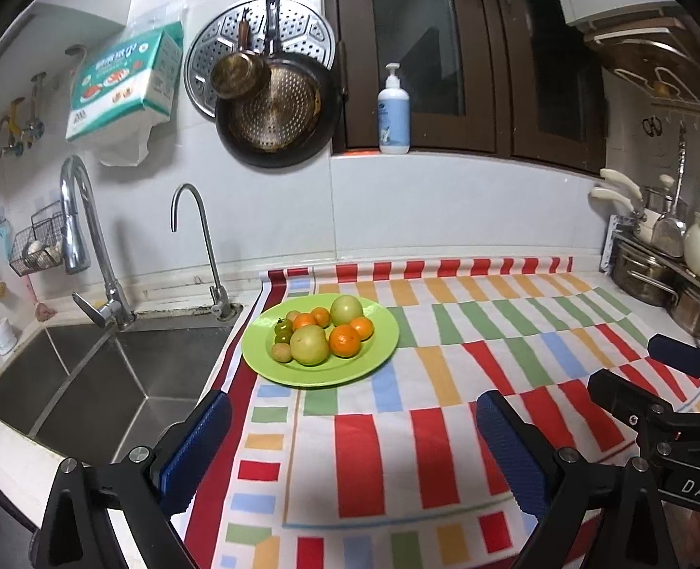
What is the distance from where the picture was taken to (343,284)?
587 millimetres

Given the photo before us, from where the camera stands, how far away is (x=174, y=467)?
60 mm

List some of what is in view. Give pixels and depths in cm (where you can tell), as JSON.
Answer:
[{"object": "green plate", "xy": [372, 357], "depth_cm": 35.6}, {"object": "steel sink", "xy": [91, 381]}, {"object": "soap bottle", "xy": [394, 115], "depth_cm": 48.8}]

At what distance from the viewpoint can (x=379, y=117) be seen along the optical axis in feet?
1.654

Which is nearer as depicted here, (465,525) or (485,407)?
(485,407)

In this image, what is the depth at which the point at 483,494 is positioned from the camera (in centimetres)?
18.9

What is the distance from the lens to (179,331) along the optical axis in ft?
1.641

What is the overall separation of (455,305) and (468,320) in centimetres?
4.9

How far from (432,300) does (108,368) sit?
689 mm

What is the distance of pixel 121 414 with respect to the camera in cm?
46.9

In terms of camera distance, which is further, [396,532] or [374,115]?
[374,115]

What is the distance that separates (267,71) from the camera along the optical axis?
38.6 cm

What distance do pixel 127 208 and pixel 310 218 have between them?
0.430 meters

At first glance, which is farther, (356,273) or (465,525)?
(356,273)

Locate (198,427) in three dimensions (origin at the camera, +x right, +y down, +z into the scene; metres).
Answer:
(-0.049, 0.044, 0.077)

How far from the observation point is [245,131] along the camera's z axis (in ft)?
1.460

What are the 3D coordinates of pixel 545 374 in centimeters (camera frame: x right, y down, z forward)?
(25.7, 11.3, 31.2)

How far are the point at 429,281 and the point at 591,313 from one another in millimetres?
345
